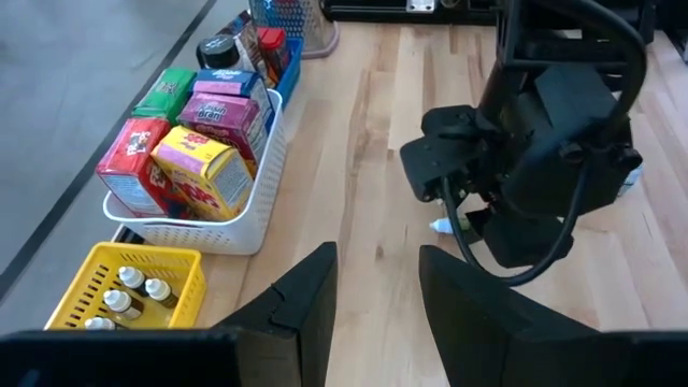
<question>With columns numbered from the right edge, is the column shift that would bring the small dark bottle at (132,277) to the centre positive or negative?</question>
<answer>negative</answer>
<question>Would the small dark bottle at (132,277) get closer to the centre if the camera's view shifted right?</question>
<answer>no</answer>
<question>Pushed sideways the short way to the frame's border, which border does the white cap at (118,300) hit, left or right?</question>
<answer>left</answer>
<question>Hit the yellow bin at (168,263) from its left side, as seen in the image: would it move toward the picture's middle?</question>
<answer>yes</answer>
